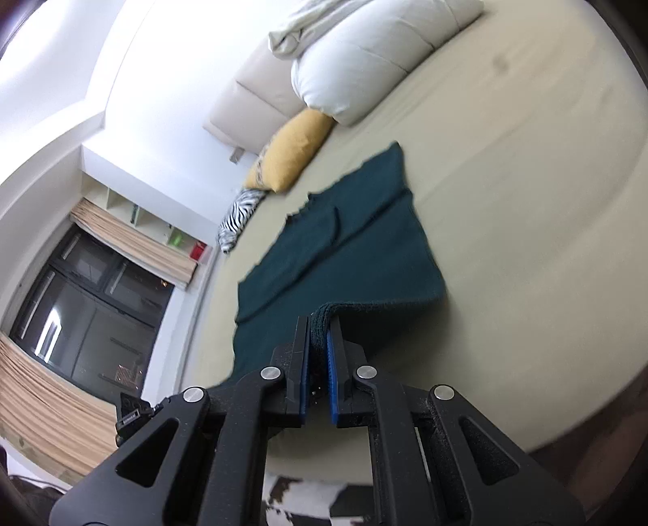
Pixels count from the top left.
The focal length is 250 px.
(1) Find a tan blind and give the pixel. Format: JSON
Solution: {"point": [134, 239]}
(2) Please report the distance between the lens and the green cloth at (344,242). (in cm) Format: JSON
Solution: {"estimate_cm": 39.5}
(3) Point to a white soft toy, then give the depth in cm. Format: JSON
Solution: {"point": null, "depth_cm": null}
(4) Find the sheet and give the pixel. Format: JSON
Solution: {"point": [526, 242]}
(5) Tell which is farther away: pixel (208,196) or the zebra pillow. Format: JSON
Solution: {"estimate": "pixel (208,196)"}
